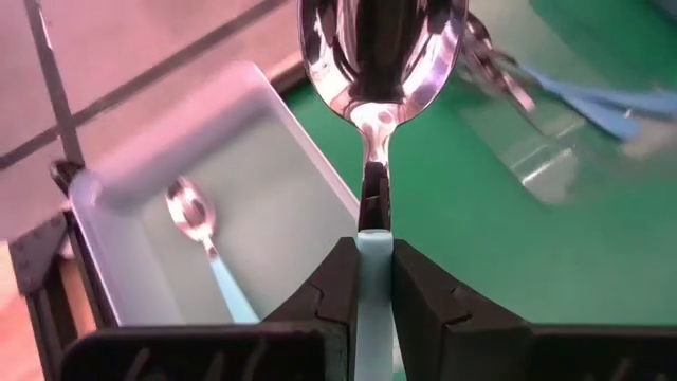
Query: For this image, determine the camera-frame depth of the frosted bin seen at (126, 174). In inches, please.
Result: 11.7
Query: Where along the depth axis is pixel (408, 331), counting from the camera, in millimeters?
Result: 83
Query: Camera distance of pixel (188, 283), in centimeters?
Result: 29.6
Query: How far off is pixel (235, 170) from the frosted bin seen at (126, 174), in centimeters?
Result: 9.2
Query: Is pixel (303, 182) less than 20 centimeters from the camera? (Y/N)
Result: N.
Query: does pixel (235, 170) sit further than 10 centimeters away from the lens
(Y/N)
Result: Y.
